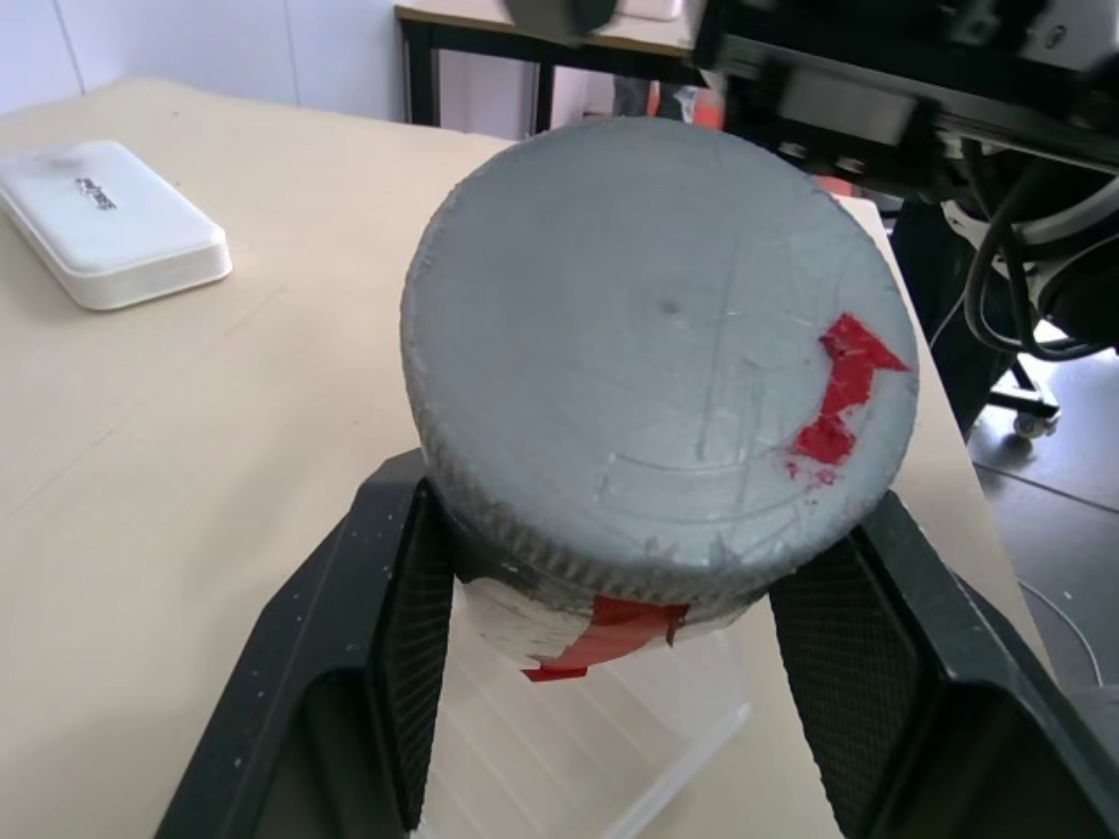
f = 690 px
**Would a ruler show the grey lid at 623,296 as wider than 2 centimeters?**
Yes

**distance camera the grey lid at 623,296**
Approx. 6.5 centimeters

